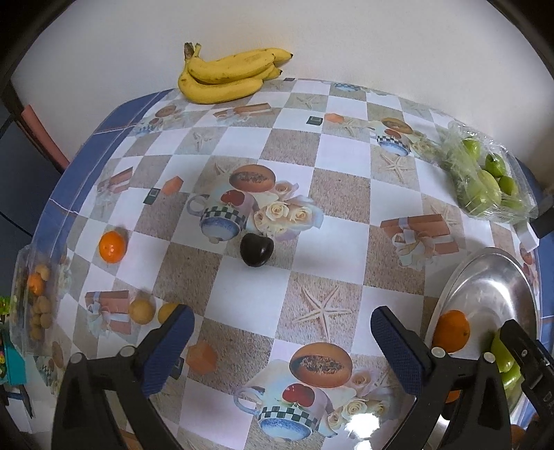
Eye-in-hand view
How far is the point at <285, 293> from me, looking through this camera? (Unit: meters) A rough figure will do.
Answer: 0.18 metres
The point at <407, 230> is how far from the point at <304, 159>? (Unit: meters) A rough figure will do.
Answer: 0.14 metres
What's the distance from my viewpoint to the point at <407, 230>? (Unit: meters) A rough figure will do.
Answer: 0.19 metres
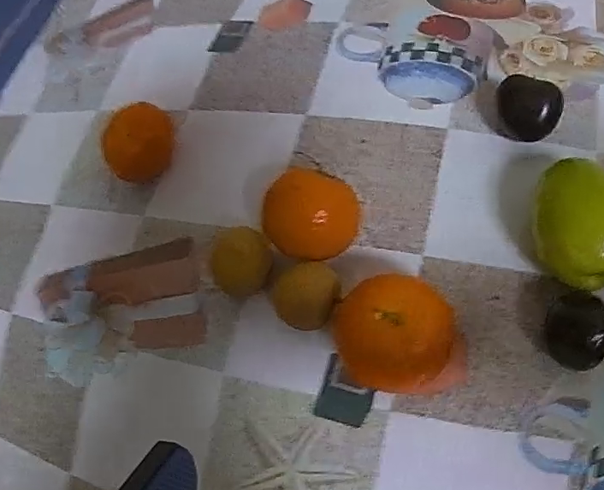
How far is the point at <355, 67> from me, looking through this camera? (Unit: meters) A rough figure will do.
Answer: 0.25 metres
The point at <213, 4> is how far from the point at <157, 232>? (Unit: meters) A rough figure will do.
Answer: 0.15 metres
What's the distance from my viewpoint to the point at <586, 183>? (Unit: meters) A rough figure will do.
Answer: 0.16 metres
